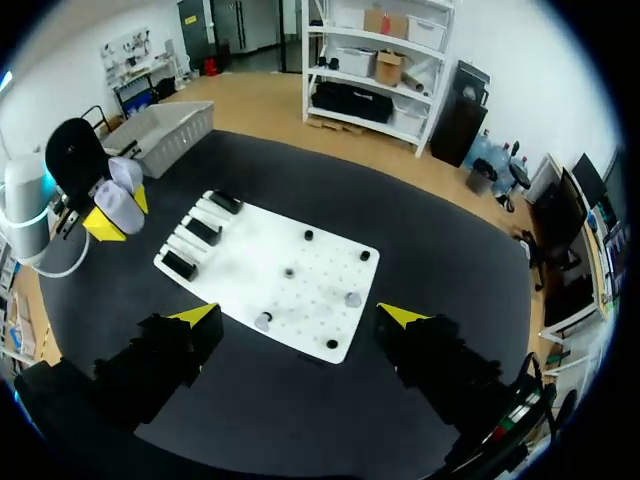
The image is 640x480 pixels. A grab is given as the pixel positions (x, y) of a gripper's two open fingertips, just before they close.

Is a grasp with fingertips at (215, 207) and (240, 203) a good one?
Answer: No

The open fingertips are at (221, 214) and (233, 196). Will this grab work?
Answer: Yes

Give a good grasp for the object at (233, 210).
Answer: [[219, 215], [235, 195]]

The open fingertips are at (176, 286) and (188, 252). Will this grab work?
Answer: Yes

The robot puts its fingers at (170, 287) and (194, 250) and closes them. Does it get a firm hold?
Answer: Yes

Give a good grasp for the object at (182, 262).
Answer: [[177, 283], [193, 258]]

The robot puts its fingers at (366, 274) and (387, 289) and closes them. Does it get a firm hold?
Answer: No

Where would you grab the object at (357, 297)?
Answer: [[339, 294], [362, 315]]

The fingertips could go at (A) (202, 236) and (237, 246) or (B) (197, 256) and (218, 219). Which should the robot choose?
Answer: B

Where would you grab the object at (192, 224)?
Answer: [[199, 248], [216, 225]]

